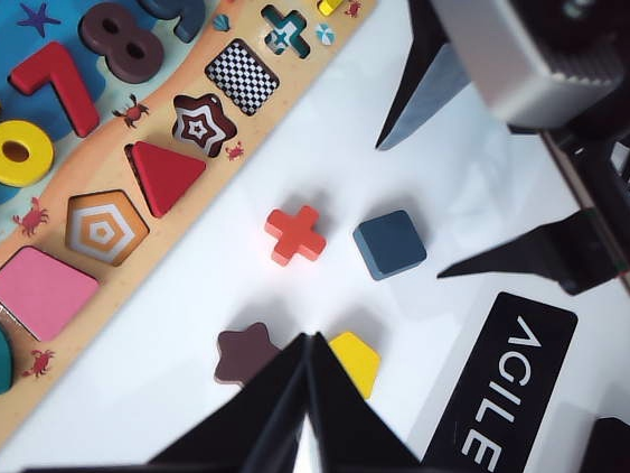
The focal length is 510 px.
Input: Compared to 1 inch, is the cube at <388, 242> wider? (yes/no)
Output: yes
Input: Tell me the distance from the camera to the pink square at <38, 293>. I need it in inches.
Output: 10.1 inches
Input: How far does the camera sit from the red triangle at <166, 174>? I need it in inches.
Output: 11.5 inches
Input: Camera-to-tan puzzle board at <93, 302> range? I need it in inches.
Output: 10.7 inches
